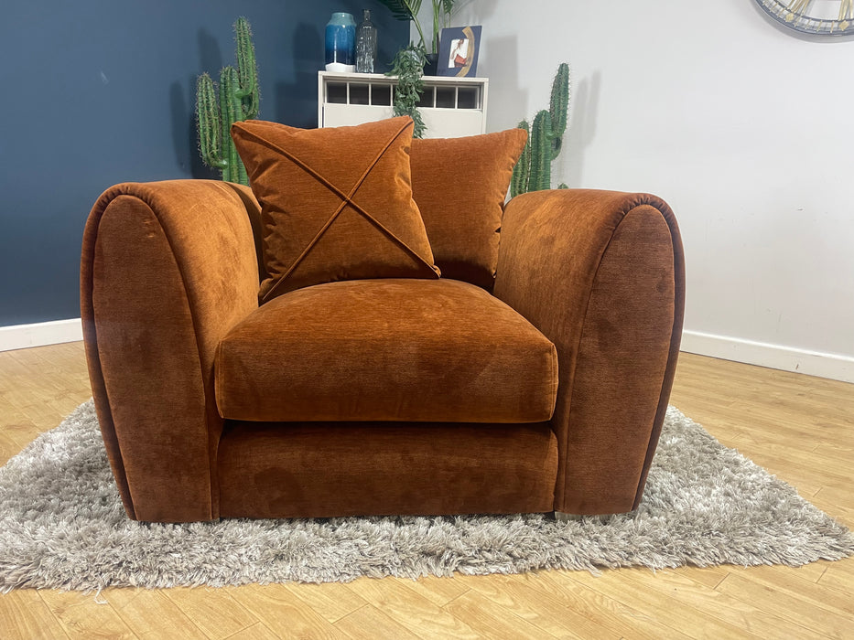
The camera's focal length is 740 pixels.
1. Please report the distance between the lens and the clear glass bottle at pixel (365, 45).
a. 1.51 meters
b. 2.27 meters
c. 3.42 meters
c.
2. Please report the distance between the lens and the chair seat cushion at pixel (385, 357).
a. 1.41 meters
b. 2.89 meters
a.
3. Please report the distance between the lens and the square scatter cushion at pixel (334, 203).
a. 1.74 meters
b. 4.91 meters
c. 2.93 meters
a.
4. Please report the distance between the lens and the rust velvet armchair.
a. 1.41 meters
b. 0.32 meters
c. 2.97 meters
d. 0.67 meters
a.
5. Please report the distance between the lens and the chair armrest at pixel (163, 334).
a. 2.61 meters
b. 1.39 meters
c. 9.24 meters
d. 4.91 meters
b.
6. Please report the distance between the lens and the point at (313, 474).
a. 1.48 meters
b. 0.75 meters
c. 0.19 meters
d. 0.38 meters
a.
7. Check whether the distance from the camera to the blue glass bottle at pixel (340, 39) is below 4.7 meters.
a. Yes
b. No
a.
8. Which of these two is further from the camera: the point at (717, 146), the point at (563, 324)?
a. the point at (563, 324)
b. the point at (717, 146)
b.
